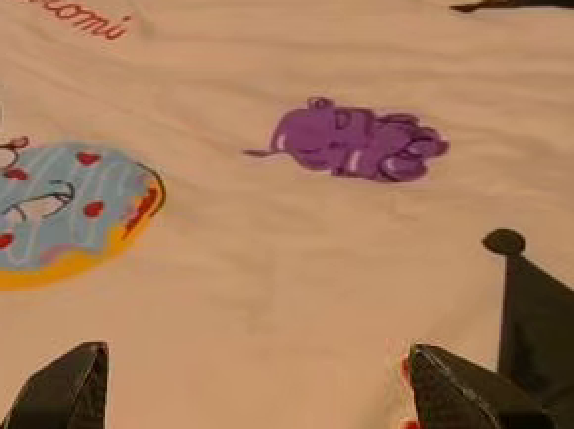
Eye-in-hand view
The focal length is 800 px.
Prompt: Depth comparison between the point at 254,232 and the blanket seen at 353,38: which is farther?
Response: the blanket seen at 353,38

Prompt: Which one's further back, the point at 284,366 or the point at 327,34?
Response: the point at 327,34

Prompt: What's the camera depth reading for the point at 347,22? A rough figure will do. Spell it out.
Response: sixty-two centimetres

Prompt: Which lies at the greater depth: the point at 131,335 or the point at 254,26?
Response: the point at 254,26

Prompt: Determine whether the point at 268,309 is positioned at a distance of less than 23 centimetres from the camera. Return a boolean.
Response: false

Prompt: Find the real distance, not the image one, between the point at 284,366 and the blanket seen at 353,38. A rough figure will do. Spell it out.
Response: thirty-two centimetres

